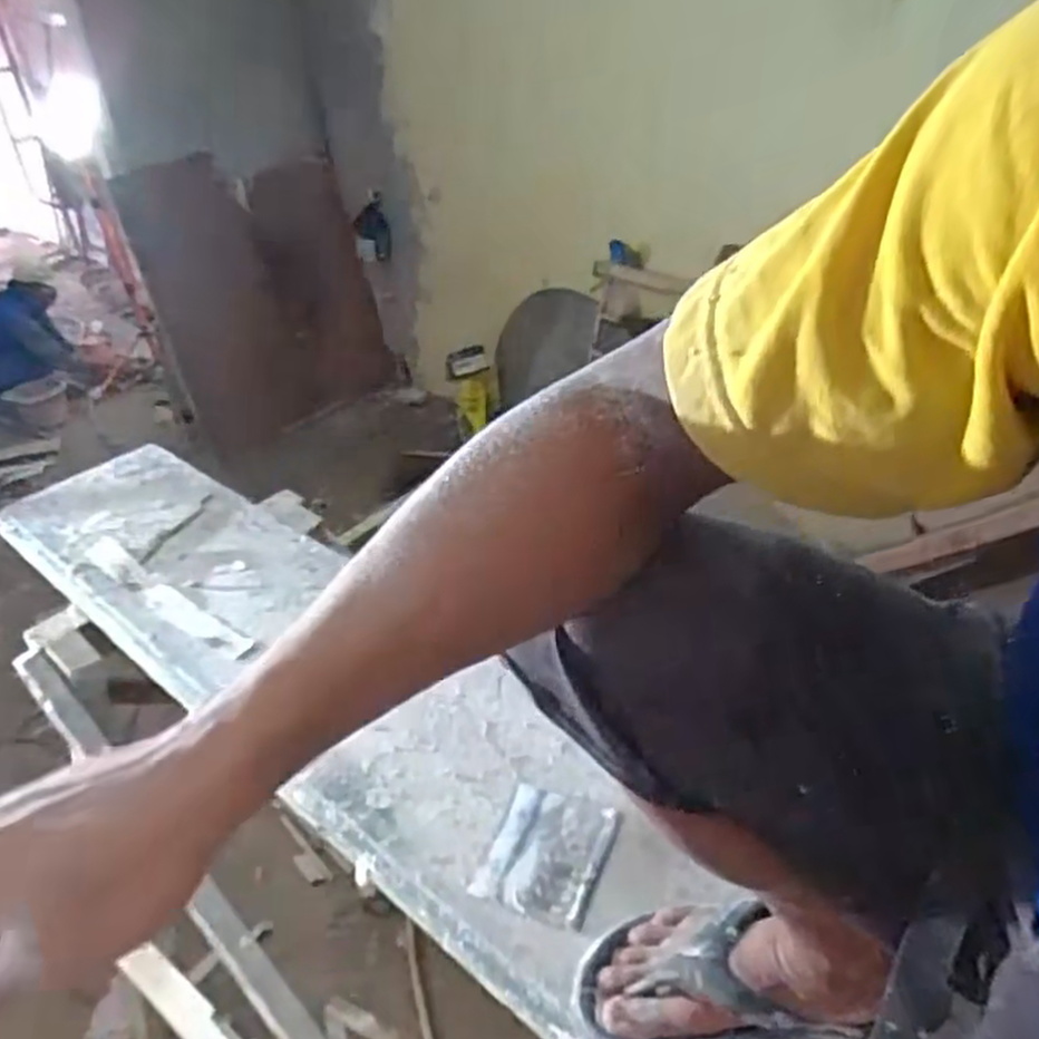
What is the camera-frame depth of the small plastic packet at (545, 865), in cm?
77.6
